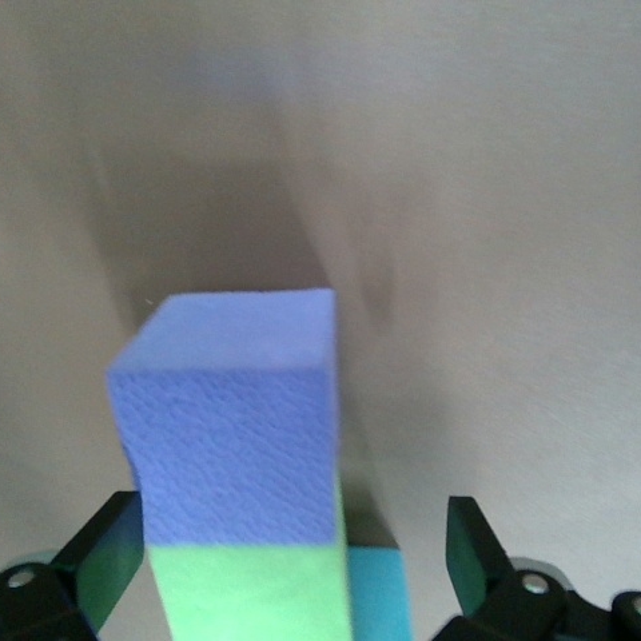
1. If the picture were mirrored top-to-bottom, would the green block seen at 251,588 then sit nearer the bottom edge than the purple block seen at 231,402?
(a) yes
(b) no
(b) no
2. Turned a quarter turn counterclockwise, would the green block seen at 251,588 sit above the cyan block seen at 382,600 in the picture?
(a) yes
(b) no
(b) no
3. In image terms, which way, right or left, should the gripper shift to go from the green block seen at 251,588 over to the cyan block seen at 382,600?
(a) left
(b) right
(b) right
4. Reading the image line by line, starting at the top like a page of text, which of the purple block seen at 231,402 or the green block seen at 251,588 comes later?
(a) the purple block
(b) the green block
(b) the green block
5. Were the two exactly the same model, which would appear bigger in this gripper's view, the purple block seen at 231,402 or the cyan block seen at 382,600?
(a) the purple block
(b) the cyan block
(a) the purple block
